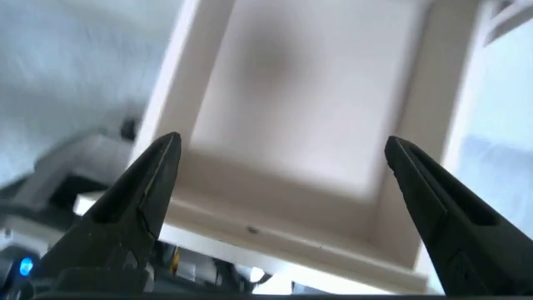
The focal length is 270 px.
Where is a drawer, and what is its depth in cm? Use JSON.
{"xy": [298, 78], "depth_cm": 45.4}
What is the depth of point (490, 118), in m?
0.631
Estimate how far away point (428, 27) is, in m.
0.429
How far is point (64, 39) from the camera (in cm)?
82.7
